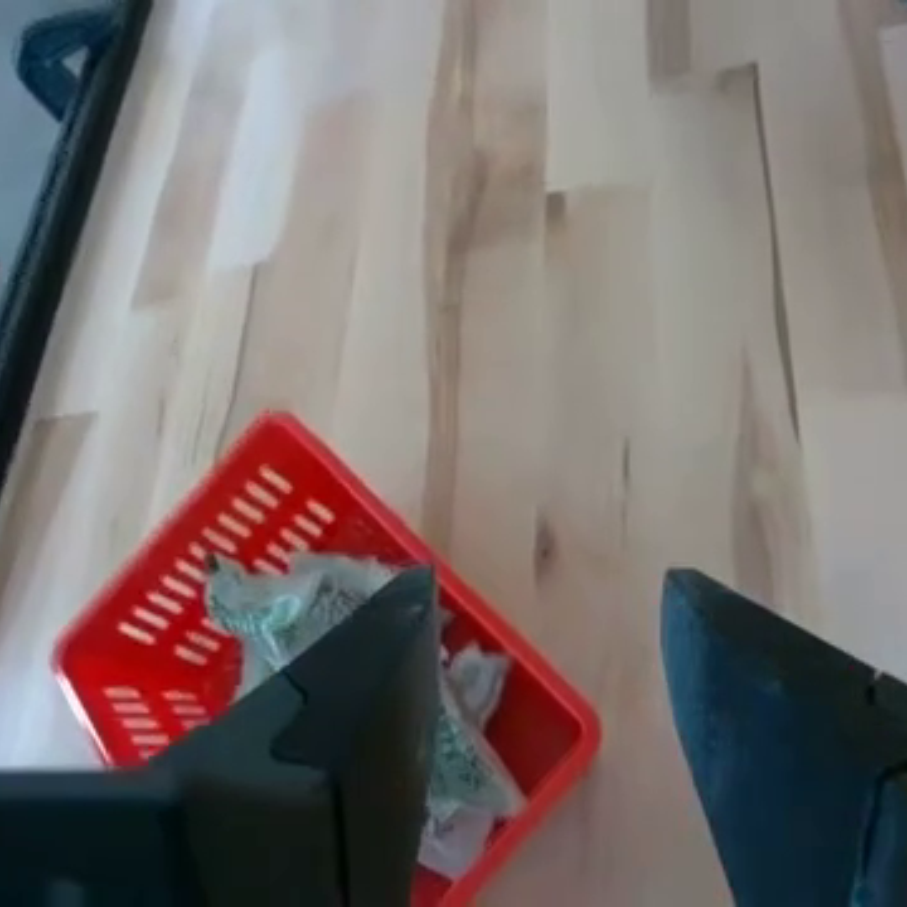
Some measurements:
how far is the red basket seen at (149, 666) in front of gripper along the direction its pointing 0.14 metres forward.
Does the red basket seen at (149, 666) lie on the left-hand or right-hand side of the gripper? It's left for the red basket seen at (149, 666).
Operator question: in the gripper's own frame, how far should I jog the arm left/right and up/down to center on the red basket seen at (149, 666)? Move 0.12 metres left and 0.11 metres down.
